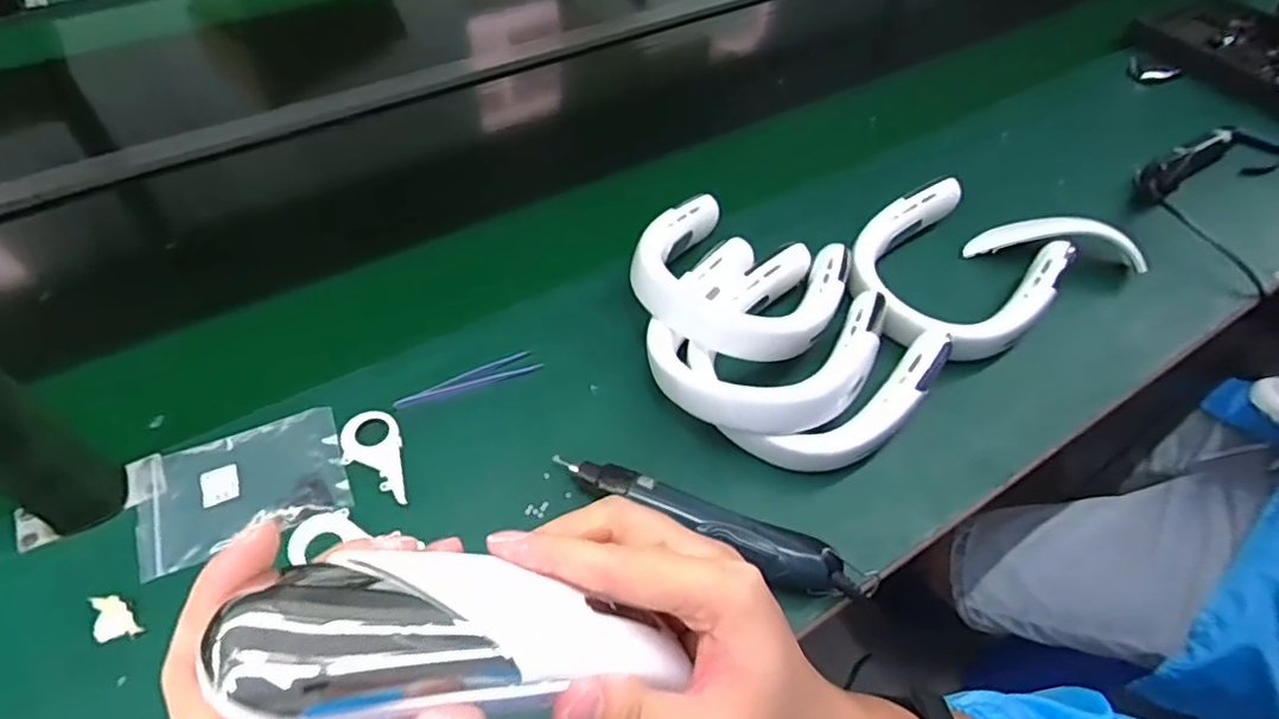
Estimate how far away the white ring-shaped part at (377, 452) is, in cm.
55.0
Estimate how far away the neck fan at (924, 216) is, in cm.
68.2
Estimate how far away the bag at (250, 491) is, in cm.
53.6
